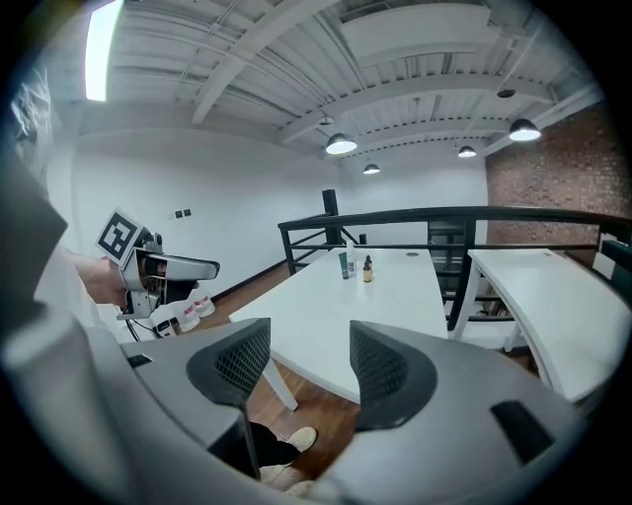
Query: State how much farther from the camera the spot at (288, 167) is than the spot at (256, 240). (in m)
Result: 0.59 m
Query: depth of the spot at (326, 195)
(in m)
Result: 2.20 m
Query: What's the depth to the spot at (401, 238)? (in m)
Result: 5.37 m
